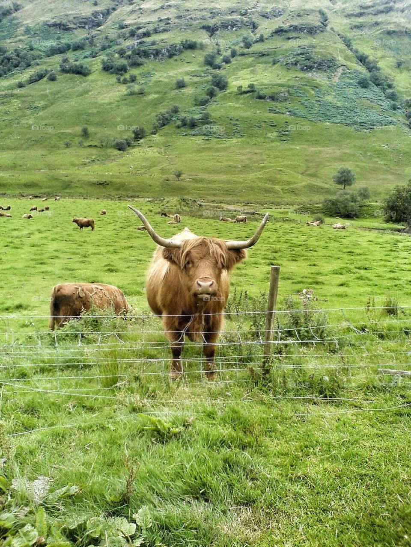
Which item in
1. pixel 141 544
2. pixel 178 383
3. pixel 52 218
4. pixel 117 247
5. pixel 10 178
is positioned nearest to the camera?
pixel 141 544

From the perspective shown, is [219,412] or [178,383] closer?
[219,412]

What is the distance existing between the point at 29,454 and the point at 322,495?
2959 millimetres

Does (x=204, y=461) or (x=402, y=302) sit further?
(x=402, y=302)

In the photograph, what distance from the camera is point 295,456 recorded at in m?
3.72

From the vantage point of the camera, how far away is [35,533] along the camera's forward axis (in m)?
2.49

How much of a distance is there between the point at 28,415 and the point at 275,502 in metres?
3.11

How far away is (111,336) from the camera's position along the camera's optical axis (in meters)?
6.97

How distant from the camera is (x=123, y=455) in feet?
11.8

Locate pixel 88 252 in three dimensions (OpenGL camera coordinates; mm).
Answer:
(-7804, 1375, -23094)

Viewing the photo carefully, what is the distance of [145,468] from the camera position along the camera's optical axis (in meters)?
3.38

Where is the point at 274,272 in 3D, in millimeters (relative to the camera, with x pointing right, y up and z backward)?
(1036, 13, -5203)

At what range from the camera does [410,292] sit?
49.1 ft

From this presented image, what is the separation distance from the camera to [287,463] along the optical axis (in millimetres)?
3615

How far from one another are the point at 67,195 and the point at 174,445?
73.3 metres

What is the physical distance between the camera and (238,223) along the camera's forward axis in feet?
131

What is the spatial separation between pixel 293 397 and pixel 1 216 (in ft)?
128

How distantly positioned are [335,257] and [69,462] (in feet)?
76.1

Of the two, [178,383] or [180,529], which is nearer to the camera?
[180,529]

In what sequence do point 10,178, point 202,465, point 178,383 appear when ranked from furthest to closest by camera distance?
point 10,178 → point 178,383 → point 202,465

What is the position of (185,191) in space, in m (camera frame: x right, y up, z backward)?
(-4.58, 18.43, -77.81)

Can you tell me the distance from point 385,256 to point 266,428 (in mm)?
22479

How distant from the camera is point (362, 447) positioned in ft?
12.6
